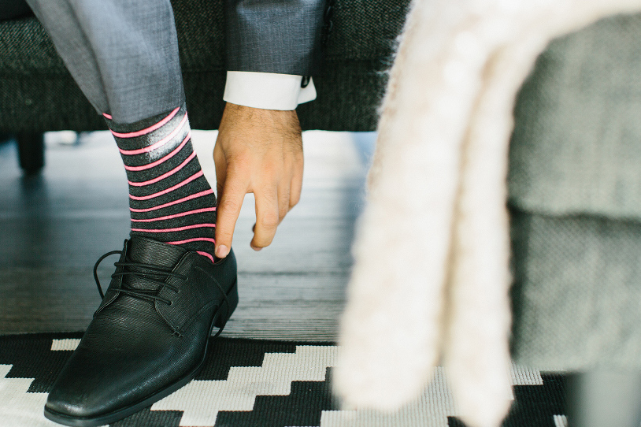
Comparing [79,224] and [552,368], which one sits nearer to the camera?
[552,368]

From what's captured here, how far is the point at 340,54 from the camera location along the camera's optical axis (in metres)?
0.71

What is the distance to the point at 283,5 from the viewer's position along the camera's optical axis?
0.57m

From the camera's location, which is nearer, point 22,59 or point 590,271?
point 590,271

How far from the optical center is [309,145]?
1726 millimetres

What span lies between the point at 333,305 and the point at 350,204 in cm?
44

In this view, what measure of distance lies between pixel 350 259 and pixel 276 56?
363 millimetres

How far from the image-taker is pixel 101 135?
208 cm

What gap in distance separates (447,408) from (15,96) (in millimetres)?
732

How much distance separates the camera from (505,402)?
11.3 inches

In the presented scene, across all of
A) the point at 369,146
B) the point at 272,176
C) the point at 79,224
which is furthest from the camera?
the point at 369,146

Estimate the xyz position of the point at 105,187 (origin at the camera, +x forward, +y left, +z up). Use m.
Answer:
(1.27, 0.52, 0.06)

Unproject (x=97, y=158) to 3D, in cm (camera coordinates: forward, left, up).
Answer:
(159, 68, 17)

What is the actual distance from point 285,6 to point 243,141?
0.15 m

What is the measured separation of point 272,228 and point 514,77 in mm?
372

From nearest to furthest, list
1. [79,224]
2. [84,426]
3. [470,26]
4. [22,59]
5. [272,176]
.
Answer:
[470,26], [84,426], [272,176], [22,59], [79,224]

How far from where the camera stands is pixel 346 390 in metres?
0.30

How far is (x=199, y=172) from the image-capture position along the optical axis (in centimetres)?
53

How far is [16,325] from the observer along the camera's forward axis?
0.66 m

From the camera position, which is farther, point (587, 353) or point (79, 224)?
point (79, 224)

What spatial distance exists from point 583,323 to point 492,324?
5cm

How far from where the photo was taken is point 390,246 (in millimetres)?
272

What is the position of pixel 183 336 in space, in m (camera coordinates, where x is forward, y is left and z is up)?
(0.53, 0.14, -0.12)
